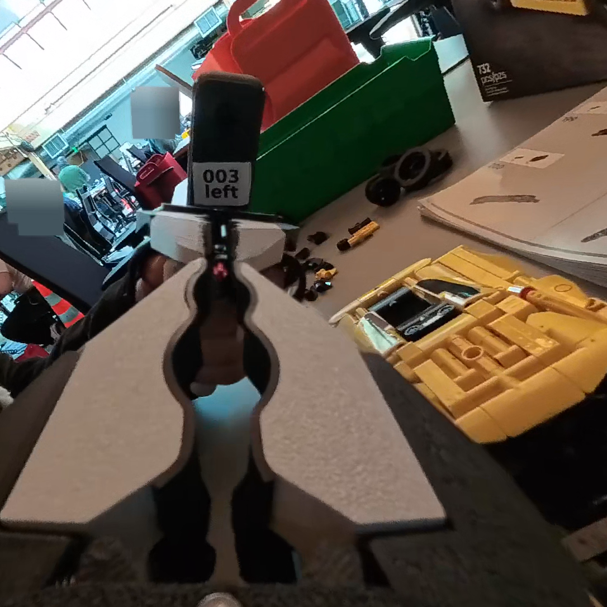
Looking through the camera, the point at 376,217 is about 49.7cm away.
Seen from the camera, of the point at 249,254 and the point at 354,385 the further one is the point at 249,254.
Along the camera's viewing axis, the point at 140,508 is 6.3cm out.
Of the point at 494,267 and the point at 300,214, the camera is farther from the point at 300,214.
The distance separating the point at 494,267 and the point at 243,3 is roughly 100.1cm.
